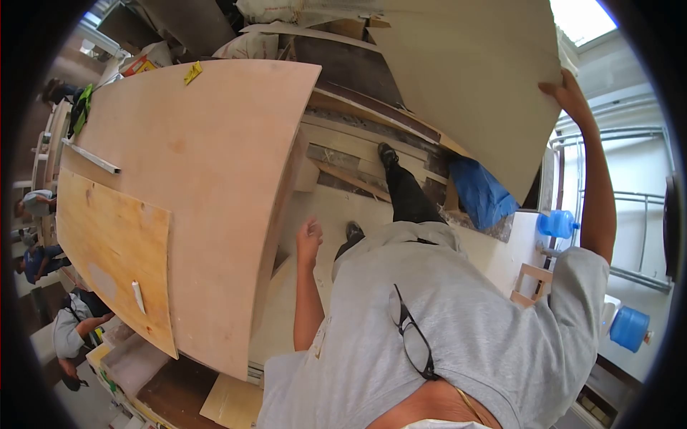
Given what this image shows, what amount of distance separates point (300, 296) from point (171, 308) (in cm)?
64.1

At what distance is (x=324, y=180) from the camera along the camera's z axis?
55.48 inches

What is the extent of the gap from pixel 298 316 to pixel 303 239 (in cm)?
22.1

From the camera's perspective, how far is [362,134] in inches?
53.87

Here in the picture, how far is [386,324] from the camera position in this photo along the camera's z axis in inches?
9.21

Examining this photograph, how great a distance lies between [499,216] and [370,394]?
51.38 inches

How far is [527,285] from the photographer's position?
5.233 ft

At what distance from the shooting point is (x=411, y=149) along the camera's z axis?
1395mm

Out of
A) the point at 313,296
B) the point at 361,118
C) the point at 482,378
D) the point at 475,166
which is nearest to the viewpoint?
the point at 482,378

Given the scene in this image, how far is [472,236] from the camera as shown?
1.524 m

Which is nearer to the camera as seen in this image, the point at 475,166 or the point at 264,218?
the point at 264,218

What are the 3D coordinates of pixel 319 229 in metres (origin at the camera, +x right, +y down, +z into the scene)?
(-0.087, 0.013, 0.681)

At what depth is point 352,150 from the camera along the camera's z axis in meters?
1.395

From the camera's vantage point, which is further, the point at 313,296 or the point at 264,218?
the point at 264,218

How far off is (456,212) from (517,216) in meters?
0.757

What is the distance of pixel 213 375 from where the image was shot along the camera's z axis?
4.393 feet

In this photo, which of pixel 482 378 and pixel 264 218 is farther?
pixel 264 218

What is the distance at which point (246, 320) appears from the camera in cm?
64.1

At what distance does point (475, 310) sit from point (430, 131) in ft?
3.958

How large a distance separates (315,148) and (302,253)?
3.366ft

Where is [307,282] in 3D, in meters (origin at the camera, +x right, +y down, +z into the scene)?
(-0.100, 0.144, 0.541)

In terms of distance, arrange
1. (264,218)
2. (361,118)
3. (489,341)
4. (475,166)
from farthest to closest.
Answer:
1. (361,118)
2. (475,166)
3. (264,218)
4. (489,341)

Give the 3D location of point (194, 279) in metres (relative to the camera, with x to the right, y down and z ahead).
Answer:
(-0.556, 0.196, 0.641)
